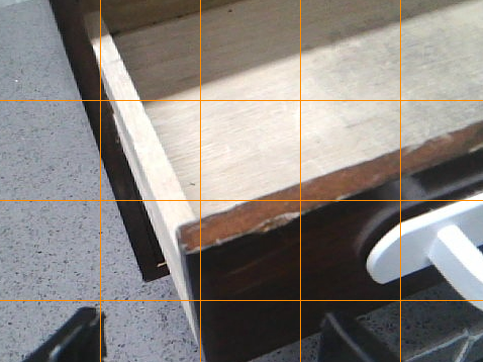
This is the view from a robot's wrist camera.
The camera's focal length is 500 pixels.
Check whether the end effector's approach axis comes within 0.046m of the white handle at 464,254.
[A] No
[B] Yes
[A]
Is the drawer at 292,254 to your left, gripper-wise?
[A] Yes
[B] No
[B]
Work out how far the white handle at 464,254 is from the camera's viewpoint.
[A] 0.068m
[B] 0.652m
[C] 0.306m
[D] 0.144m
[D]
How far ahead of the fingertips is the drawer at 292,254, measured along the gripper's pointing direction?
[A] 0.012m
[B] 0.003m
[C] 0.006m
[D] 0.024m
[D]
